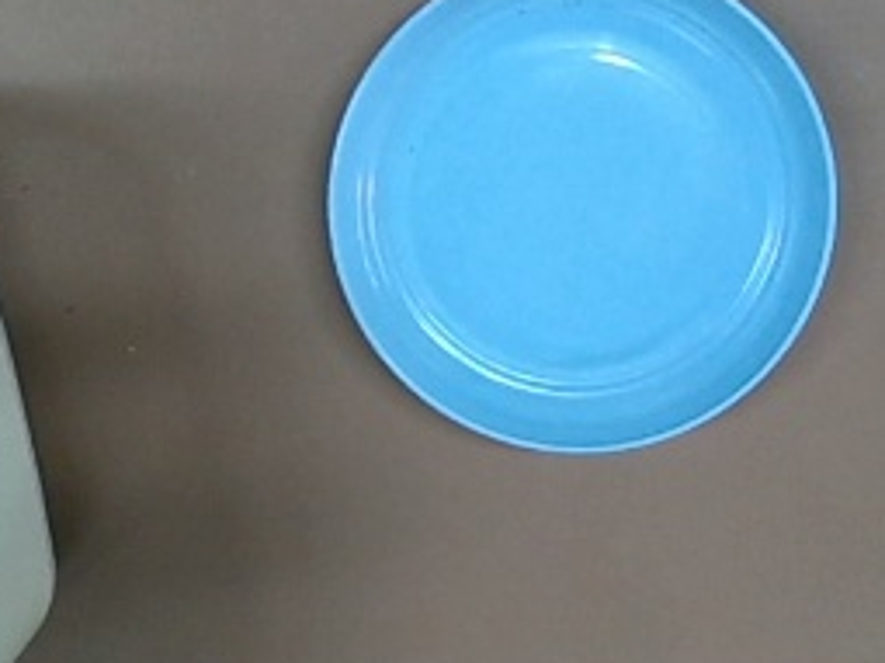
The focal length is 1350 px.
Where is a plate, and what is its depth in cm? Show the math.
Position in the image: (581, 175)
Edges: (331, 201), (834, 201)
Span in pixels = 834 - 331 = 503 px
Actual span ~ 19.9 cm
Distance = focal length * actual span / span in pixels = 1350 * 19.9 / 503 = 53.4 cm
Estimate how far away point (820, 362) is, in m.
0.561
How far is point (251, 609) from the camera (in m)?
0.576
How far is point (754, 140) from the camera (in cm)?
53.5
